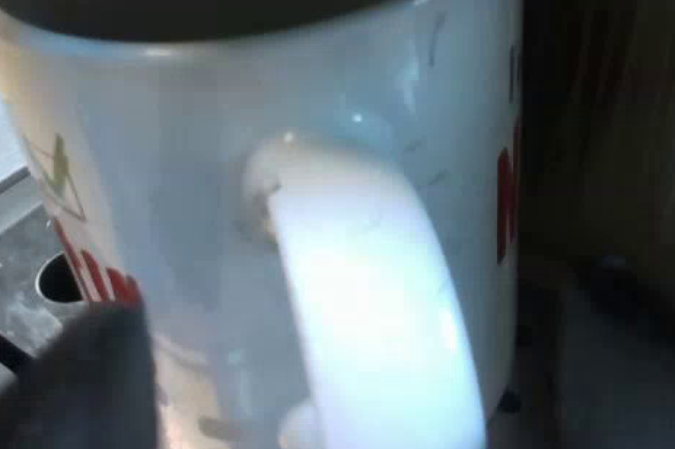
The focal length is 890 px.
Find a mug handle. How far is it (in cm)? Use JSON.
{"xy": [387, 356], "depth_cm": 8.6}
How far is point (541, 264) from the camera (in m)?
0.19
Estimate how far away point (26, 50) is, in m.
0.11
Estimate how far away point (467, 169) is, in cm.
12.5
